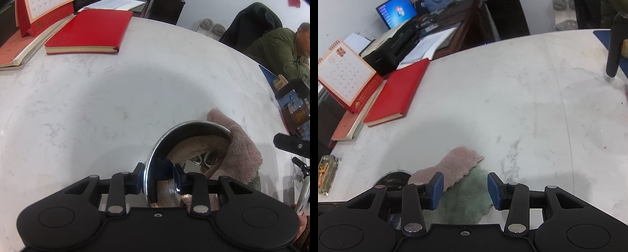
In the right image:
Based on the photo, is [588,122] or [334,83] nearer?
[588,122]

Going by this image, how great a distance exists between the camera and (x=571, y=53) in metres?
0.336

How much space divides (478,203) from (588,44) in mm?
429

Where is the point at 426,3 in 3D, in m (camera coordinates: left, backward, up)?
(0.420, -1.342, 1.176)

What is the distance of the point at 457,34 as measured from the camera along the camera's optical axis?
0.750 meters

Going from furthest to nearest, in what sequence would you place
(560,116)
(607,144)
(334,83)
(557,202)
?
(334,83)
(560,116)
(607,144)
(557,202)

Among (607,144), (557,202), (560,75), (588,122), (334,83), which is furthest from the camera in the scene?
(334,83)

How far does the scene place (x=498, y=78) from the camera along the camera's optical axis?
37.5cm

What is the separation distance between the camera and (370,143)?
43.6 centimetres

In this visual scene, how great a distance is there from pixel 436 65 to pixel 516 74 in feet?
0.954

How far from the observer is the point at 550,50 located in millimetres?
368

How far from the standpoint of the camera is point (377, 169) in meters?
0.357

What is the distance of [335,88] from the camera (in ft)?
1.475

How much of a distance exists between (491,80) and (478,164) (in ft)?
0.652

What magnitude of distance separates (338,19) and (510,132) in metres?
1.319

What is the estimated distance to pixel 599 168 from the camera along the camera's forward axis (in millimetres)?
185

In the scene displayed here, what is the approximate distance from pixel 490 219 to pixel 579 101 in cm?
23.4

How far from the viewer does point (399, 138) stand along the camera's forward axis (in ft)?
1.277

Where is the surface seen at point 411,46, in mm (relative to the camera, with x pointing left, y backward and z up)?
(338, -874, 453)

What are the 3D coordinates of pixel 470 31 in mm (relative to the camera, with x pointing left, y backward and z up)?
(11, -970, 580)

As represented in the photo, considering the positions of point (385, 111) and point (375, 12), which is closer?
point (385, 111)

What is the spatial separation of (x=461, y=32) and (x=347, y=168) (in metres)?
0.771
